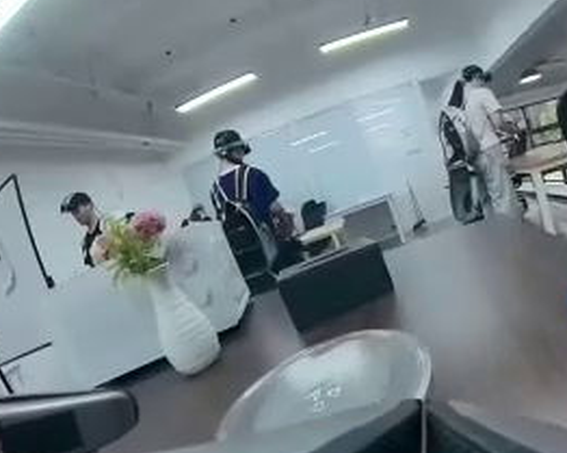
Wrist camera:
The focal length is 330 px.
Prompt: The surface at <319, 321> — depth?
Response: About 0.600 metres.

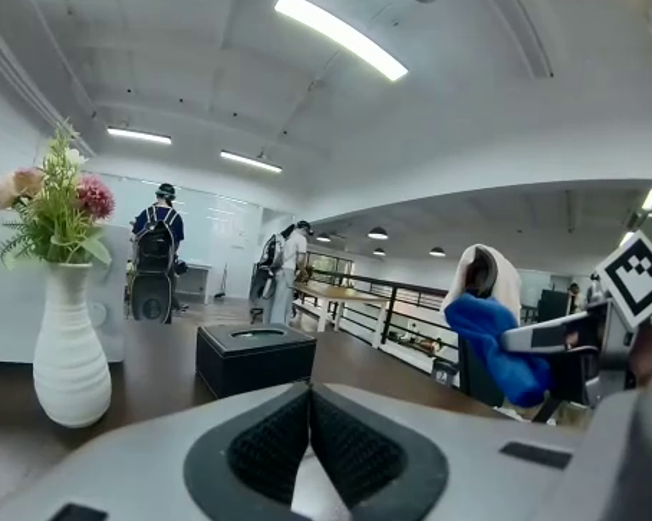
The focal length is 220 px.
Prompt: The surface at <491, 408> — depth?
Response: About 0.365 metres.

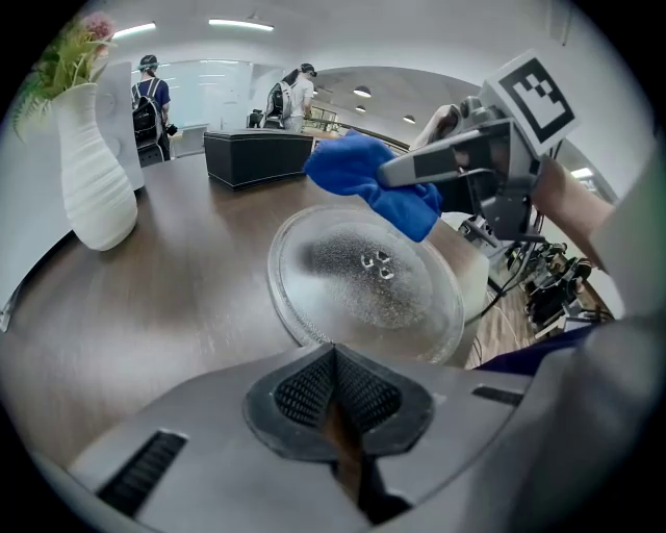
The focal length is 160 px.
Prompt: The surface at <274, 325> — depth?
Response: About 0.119 metres.

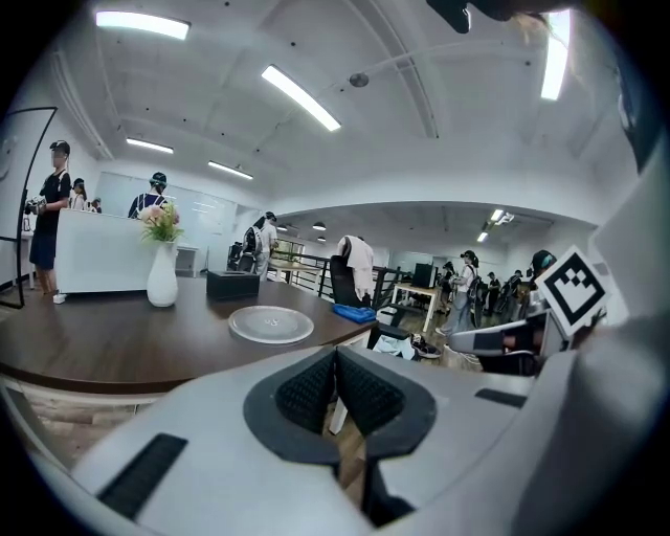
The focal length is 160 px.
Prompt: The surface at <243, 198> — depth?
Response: About 4.711 metres.

